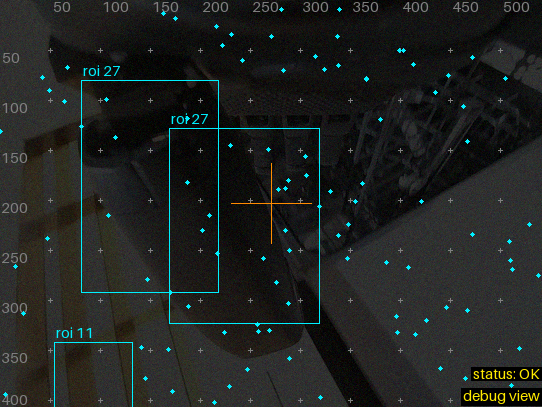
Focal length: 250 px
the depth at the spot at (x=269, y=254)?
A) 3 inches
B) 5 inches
A
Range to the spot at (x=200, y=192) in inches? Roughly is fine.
2 inches.
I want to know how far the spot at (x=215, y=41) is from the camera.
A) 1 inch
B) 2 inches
B
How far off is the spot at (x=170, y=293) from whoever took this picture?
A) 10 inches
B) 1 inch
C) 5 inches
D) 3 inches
D
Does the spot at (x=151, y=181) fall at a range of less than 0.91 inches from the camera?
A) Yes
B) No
B
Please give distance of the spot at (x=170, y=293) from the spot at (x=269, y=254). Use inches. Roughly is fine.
1 inch.
